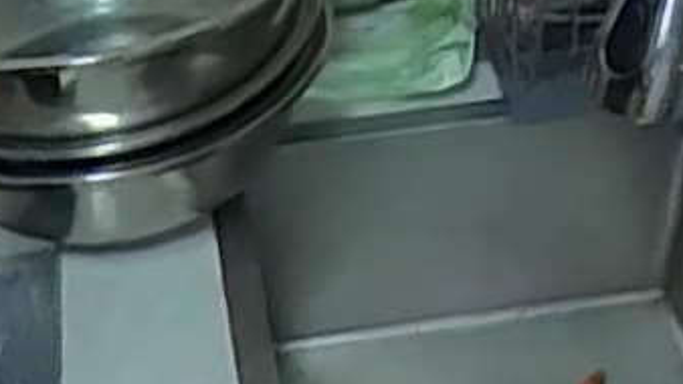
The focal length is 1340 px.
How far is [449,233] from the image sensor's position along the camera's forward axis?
1.060 meters

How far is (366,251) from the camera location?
3.523 feet

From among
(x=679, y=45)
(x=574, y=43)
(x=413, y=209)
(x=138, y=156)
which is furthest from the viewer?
(x=413, y=209)

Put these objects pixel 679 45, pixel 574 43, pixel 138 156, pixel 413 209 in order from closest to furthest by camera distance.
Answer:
pixel 679 45 < pixel 138 156 < pixel 574 43 < pixel 413 209

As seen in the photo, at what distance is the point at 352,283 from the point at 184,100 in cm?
31.9

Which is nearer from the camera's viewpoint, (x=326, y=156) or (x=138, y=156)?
(x=138, y=156)

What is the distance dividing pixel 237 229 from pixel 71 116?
0.587 ft

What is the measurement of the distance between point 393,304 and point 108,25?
1.059ft

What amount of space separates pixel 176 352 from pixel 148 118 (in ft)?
0.475

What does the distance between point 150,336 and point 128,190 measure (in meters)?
0.091

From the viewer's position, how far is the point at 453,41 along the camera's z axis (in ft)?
3.251

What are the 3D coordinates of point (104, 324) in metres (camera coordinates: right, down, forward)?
(-0.149, 0.083, 0.841)

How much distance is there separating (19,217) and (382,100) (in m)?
0.283

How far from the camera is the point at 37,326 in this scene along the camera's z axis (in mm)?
1001

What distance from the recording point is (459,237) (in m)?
1.063

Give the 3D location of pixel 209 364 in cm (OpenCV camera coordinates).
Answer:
(-8.0, 10.5, 81.5)

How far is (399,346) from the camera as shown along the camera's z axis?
1.075 m

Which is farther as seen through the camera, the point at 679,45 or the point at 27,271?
the point at 27,271

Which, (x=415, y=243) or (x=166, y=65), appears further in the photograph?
(x=415, y=243)

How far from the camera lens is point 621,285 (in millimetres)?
1080

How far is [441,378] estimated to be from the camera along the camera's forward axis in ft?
3.466

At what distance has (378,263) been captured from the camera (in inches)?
42.45

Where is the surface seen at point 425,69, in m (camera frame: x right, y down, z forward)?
(0.062, -0.090, 0.986)
